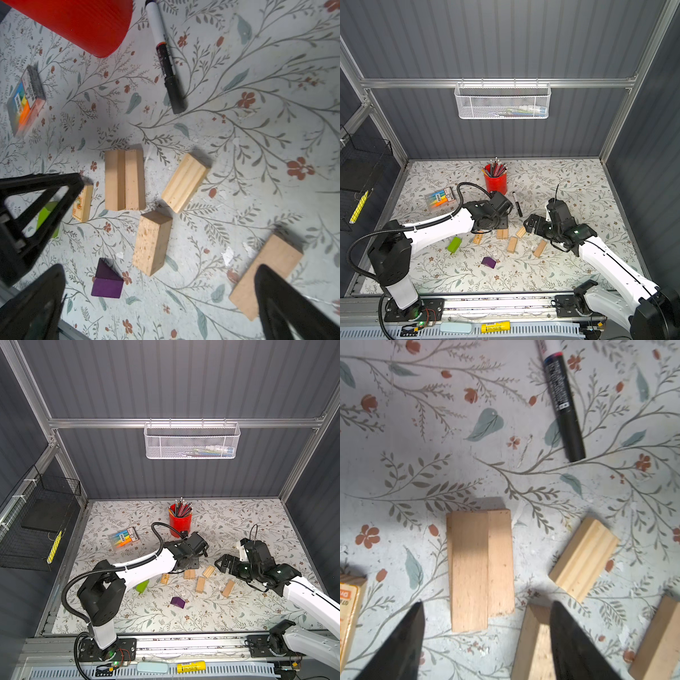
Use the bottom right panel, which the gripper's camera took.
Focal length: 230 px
Input: Quick question, how long is the ridged tan block at column 583, row 558?
(A) 0.038 m
(B) 0.059 m
(C) 0.025 m
Output: B
Input: What distance is the ridged tan block at column 583, row 558 from the camera at?
(A) 0.089 m
(B) 0.374 m
(C) 0.768 m
(D) 0.183 m
Output: D
